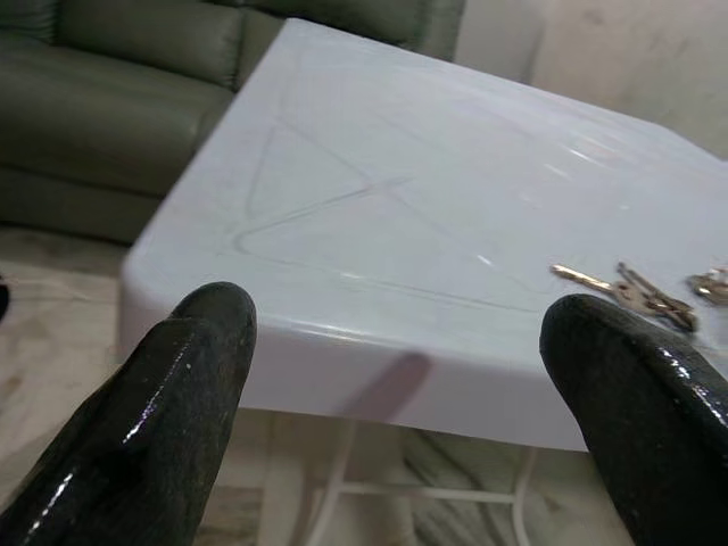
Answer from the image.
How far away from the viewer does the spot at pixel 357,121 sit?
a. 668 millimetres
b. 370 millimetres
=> b.
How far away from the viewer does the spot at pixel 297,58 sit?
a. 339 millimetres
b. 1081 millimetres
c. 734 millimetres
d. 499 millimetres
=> d.
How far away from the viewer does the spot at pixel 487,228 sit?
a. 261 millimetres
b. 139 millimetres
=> a.
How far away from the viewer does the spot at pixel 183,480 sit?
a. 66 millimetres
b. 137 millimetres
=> a.
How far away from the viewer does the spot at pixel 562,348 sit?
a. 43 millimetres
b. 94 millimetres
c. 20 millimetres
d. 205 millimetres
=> b.
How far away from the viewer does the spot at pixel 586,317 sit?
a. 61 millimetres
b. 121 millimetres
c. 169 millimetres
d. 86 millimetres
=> d.
